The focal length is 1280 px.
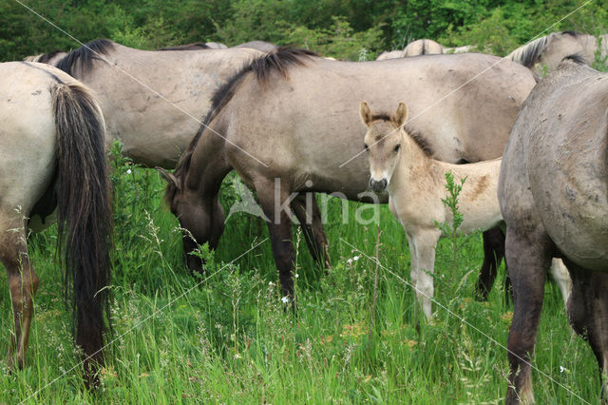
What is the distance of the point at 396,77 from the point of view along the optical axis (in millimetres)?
11422

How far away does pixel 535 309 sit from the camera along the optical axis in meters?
5.75

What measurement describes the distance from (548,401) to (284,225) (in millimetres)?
5171

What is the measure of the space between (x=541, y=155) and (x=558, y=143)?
0.67ft

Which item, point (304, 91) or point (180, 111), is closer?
point (304, 91)

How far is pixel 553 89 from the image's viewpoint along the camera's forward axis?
596 centimetres

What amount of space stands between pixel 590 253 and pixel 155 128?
974cm

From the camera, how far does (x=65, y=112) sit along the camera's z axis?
8039 mm

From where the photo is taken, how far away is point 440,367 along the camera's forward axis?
7520mm

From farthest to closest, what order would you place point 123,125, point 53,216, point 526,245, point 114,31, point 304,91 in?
1. point 114,31
2. point 123,125
3. point 304,91
4. point 53,216
5. point 526,245

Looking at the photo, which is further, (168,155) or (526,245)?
(168,155)

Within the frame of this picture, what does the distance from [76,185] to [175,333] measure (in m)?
1.15

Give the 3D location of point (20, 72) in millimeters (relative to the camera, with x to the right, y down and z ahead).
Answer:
(-1878, -859, 8492)

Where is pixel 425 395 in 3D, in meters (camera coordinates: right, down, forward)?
(0.61, 0.97, 6.43)

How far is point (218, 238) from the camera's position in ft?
40.3

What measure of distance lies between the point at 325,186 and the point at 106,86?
3.79m

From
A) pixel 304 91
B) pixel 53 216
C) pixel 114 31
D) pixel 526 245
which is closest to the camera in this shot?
pixel 526 245

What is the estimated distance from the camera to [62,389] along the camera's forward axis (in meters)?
7.31

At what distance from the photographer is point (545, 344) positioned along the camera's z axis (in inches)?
308

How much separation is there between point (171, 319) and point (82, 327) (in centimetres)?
75

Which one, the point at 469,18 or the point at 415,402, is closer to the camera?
the point at 415,402

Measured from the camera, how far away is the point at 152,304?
9227 millimetres

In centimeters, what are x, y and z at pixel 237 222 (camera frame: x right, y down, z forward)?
(-69, 21, 1319)
